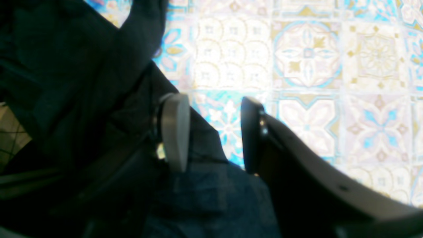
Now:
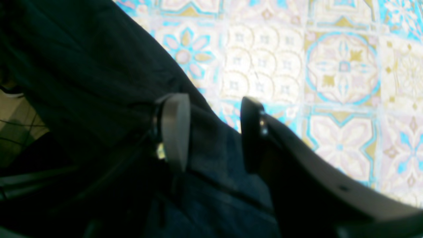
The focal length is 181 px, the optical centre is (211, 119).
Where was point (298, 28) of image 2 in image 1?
[264, 18]
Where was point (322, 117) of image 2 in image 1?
[290, 101]
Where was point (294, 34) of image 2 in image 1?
[262, 24]
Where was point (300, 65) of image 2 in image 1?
[267, 53]
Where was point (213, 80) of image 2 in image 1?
[185, 72]
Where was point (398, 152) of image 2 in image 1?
[362, 129]
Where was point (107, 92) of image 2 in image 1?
[81, 88]
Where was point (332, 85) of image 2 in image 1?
[298, 71]
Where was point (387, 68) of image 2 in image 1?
[349, 52]
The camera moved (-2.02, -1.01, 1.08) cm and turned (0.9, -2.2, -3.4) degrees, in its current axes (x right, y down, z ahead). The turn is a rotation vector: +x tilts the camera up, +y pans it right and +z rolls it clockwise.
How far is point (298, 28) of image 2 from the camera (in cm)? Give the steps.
Same point in image 1: (264, 18)
Lens distortion: small
Without the rotation = (264, 18) rotated by (-0.9, 2.2, 3.4) degrees = (277, 24)
Parallax in x = 277 - 298 = -21 px
Pixels from centre = 277 - 211 = 66 px
Depth = (focal length * move right - pixels from centre * move ahead) / parallax = (181 * (-2.02) - 66 * 1.08) / (-21) = (-365.62 - 71.28) / (-21) = -436.9 / (-21) = 20.8 cm
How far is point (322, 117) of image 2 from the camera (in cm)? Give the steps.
Same point in image 1: (290, 101)
Lens distortion: small
Without the rotation = (290, 101) rotated by (-0.9, 2.2, 3.4) degrees = (299, 109)
Parallax in x = 299 - 322 = -23 px
Pixels from centre = 299 - 211 = 88 px
Depth = (focal length * move right - pixels from centre * move ahead) / parallax = (181 * (-2.02) - 88 * 1.08) / (-23) = (-365.62 - 95.04) / (-23) = -460.66 / (-23) = 20.0 cm
